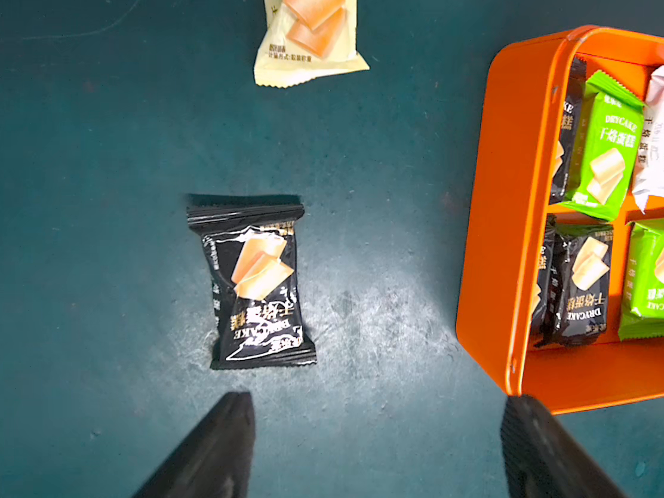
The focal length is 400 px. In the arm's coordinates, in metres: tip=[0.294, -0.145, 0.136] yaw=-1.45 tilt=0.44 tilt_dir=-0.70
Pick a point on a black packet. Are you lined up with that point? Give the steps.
Black packet: at (256, 285)
Going straight down, the gripper lands at: (304, 255)
Error right in the image ≈ -0.025 m
Error up in the image ≈ -0.007 m
Image right, in the arm's axes = (cos(yaw), sin(yaw)) = (cos(-1.45), sin(-1.45)) = (0.121, -0.993)
Image up, in the arm's axes = (-sin(yaw), cos(yaw)) = (0.993, 0.121)
Move = error right · image right + error up · image up = -0.025 · (0.121, -0.993) + (-0.007) · (0.993, 0.121) = (-0.010, 0.024) m
Goal = tip + move = (0.294, -0.145) + (-0.010, 0.024) = (0.284, -0.121) m
Length of the move = √((-0.010)² + 0.024²) = 0.026 m
Lined up (within 0.02 m)? 0.026 ≥ 0.02, so no
